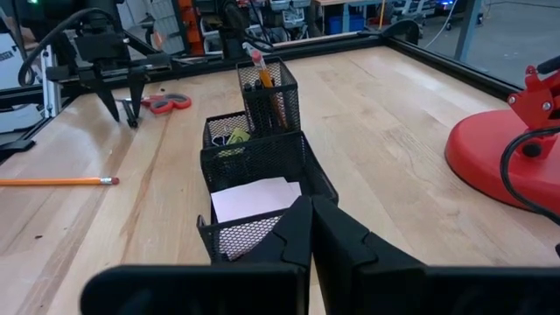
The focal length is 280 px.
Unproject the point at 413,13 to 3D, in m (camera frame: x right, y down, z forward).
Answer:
(1.524, -1.661, 3.237)

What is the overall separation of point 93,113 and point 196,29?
6.079 feet

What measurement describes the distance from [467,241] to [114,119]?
52.3 cm

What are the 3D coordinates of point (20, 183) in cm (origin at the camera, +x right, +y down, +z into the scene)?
(-32.1, 3.1, 34.6)

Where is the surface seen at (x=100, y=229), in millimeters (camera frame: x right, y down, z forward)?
(-175, 70, 272)

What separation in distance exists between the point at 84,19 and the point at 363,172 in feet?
1.454

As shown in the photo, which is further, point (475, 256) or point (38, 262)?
point (38, 262)

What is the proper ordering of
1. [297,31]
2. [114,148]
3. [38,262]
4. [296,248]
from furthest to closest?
[297,31] → [114,148] → [38,262] → [296,248]

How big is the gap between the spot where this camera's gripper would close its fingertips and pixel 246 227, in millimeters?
102

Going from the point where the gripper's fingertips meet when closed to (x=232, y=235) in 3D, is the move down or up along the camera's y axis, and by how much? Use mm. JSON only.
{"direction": "down", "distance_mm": 37}

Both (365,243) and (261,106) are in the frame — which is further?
(261,106)

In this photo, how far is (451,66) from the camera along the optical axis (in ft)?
1.590

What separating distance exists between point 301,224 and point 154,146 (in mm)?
365

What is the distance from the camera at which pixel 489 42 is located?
2.926 m

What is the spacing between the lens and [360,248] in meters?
0.064

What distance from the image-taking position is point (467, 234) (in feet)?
0.738

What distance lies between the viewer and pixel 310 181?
281mm

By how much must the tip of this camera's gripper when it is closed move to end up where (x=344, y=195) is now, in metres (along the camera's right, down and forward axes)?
(0.051, 0.018, 0.166)

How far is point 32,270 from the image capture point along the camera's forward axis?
0.789 feet

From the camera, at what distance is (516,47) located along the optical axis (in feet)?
8.934

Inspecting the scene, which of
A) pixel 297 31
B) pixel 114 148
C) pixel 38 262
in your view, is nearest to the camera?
pixel 38 262

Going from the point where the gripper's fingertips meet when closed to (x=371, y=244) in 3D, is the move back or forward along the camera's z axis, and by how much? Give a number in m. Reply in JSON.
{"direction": "back", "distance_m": 0.044}

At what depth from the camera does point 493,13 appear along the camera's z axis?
3.819m

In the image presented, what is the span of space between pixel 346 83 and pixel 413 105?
0.427ft

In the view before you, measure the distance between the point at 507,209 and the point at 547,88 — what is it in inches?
4.04

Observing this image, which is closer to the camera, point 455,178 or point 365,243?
point 365,243

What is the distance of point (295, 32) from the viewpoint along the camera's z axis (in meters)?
2.012
